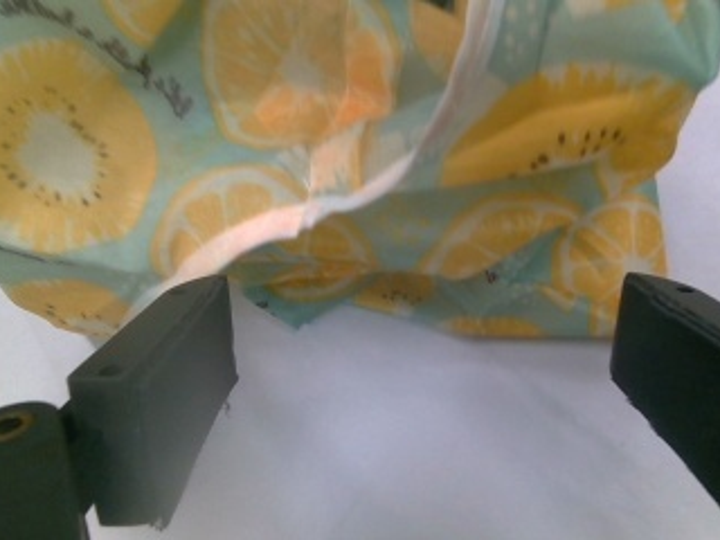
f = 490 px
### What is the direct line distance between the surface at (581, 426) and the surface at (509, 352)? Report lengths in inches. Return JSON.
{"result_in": 1.3}

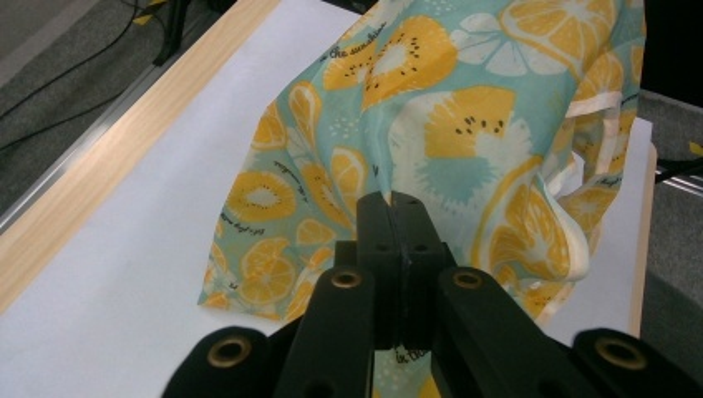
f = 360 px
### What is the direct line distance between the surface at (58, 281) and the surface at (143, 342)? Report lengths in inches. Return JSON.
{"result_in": 3.9}

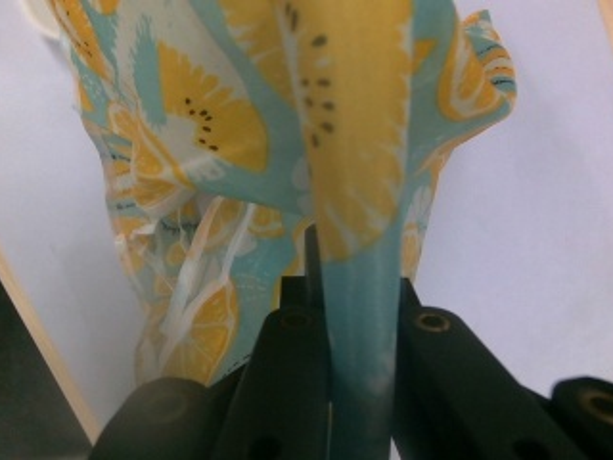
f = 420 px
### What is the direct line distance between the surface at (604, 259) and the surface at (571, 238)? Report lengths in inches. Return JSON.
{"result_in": 1.4}

